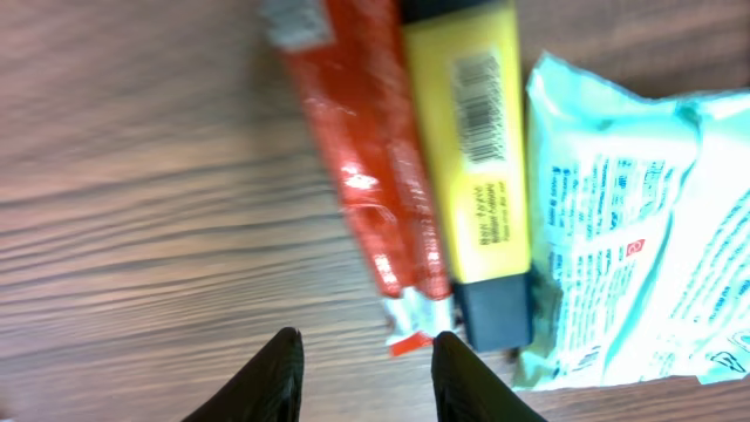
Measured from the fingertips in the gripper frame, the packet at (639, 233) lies 0.072 m to the right, 0.023 m up and 0.018 m forward.
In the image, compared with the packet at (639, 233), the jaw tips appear lower.
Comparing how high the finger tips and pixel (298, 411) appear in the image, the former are higher.
